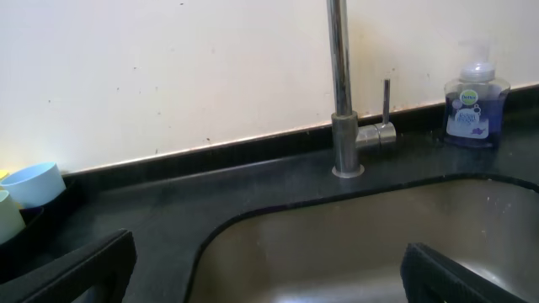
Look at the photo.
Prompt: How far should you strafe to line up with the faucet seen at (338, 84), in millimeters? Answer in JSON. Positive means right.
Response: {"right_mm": 90}

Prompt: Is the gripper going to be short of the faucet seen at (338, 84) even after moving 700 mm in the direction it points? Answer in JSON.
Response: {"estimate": false}

